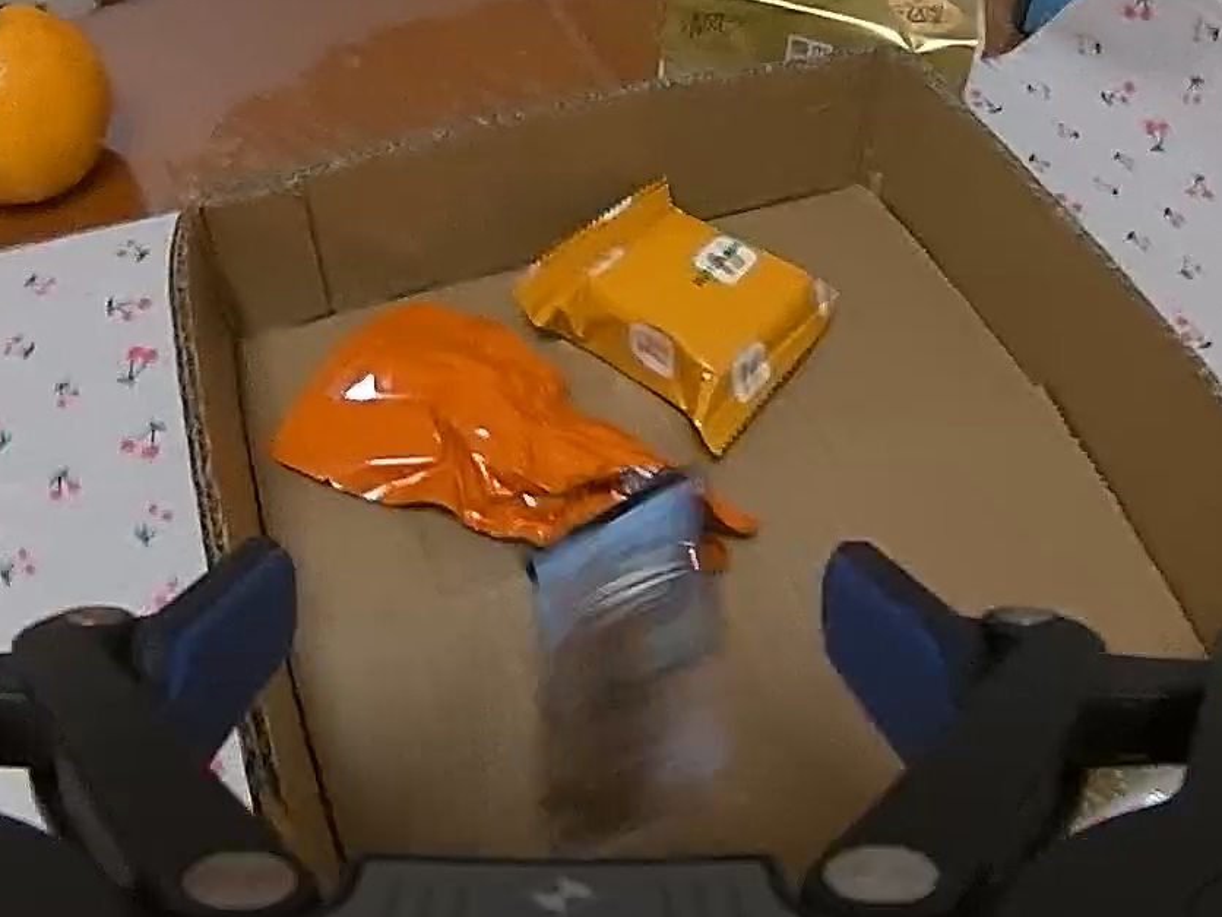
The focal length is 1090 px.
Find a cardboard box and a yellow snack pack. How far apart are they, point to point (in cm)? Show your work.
Cardboard box: pixel (1083, 255), depth ≈ 29.5 cm
Yellow snack pack: pixel (674, 321), depth ≈ 31.6 cm
Offset across the image ≈ 12.3 cm
Depth offset = 31.6 - 29.5 = 2.1 cm
Distance = √(offset across the image² + depth offset²) = √(12.3² + 2.1²) = 12.5 cm
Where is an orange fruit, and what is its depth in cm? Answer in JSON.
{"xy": [13, 103], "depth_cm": 37.1}
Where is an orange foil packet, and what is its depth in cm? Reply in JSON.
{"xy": [443, 436], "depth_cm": 29.8}
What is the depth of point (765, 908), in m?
0.06
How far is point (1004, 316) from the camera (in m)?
0.34
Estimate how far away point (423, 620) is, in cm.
27.6
